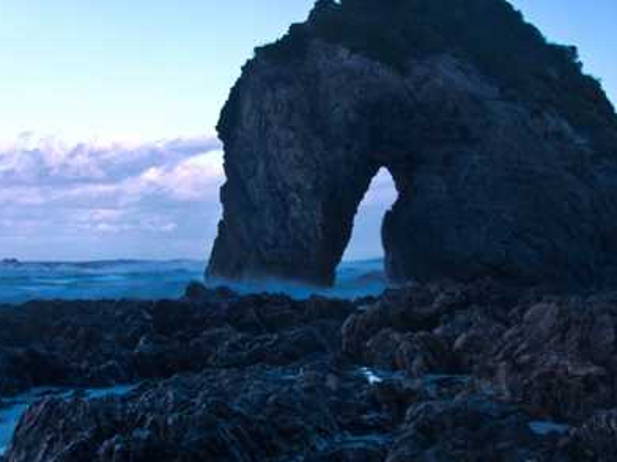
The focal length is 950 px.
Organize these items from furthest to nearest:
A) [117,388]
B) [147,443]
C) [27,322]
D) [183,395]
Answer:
[27,322]
[117,388]
[183,395]
[147,443]

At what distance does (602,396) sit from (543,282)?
84.8ft

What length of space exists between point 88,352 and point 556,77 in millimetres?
33585

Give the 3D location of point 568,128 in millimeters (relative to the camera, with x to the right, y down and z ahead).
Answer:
(11188, -4408, 41025)

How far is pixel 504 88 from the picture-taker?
41.0 m

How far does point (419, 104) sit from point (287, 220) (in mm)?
7953

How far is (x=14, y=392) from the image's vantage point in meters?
15.0

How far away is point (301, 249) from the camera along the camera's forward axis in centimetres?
4212

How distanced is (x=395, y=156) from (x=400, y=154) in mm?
249

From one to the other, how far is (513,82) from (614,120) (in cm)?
736

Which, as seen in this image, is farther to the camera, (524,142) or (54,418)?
(524,142)

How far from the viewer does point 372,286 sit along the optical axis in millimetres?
46551

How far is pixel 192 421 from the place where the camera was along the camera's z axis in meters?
8.70

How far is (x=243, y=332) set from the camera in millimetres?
20485

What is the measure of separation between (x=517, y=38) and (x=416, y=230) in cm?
1519

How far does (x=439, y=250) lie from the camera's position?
125ft

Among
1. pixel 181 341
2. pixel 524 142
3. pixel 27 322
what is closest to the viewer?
pixel 181 341

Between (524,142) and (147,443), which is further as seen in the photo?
(524,142)

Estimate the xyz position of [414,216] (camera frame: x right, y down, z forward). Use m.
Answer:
(4.39, -0.60, 39.31)

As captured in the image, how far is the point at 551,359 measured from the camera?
11989 mm

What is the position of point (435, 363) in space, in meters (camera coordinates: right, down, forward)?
(2.04, 2.14, 15.17)

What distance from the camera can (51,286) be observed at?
173 ft
